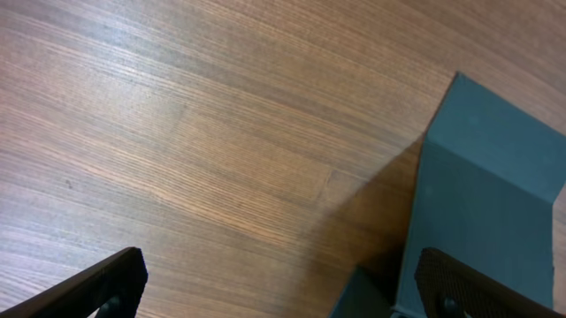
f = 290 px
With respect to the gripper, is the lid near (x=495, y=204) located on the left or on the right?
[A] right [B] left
[A]

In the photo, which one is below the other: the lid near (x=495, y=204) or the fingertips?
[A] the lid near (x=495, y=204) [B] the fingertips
[B]

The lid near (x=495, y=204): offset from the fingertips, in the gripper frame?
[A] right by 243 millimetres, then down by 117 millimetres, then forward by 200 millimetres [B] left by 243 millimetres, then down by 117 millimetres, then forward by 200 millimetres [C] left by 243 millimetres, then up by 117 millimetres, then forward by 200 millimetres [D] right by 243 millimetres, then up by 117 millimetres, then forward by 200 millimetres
[A]

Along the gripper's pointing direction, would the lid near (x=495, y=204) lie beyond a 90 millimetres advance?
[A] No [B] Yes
[B]

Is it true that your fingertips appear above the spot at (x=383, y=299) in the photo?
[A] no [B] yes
[B]

